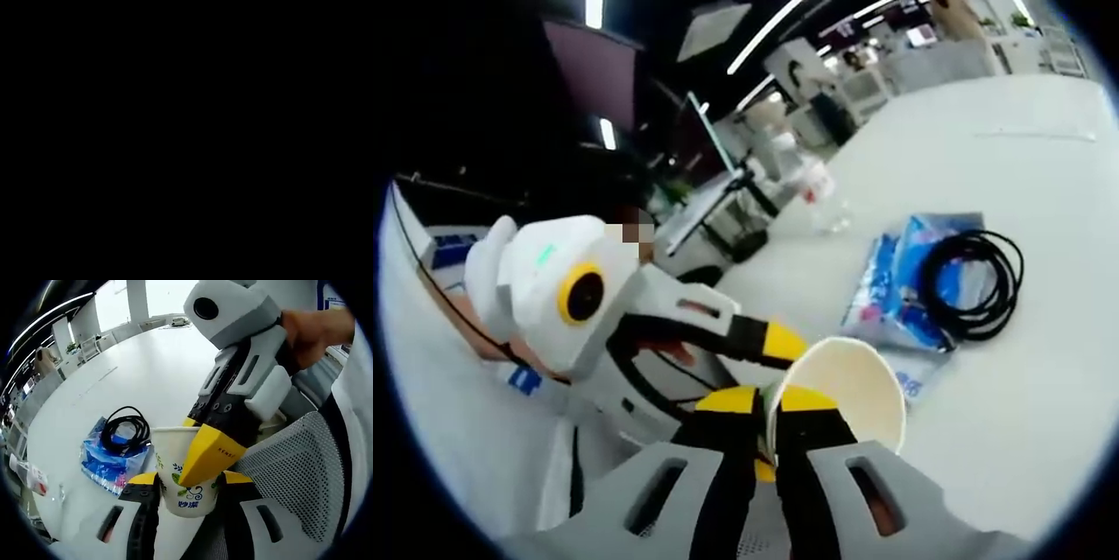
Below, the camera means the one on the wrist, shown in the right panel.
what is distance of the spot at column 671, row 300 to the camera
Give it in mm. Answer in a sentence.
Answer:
The camera sees the spot at column 671, row 300 at a depth of 139 millimetres.
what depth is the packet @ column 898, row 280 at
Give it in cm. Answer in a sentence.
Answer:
In camera coordinates, the packet @ column 898, row 280 has a depth of 20 centimetres.
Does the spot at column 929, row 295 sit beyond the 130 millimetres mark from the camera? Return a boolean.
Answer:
True
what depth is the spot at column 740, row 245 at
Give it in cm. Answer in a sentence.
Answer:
The z-distance from the camera to the spot at column 740, row 245 is 56 centimetres.
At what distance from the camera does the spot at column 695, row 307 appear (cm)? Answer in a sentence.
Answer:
The spot at column 695, row 307 sits 14 centimetres from the camera.
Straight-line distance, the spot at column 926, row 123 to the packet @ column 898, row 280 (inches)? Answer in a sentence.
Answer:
The distance from the spot at column 926, row 123 to the packet @ column 898, row 280 is 21 inches.
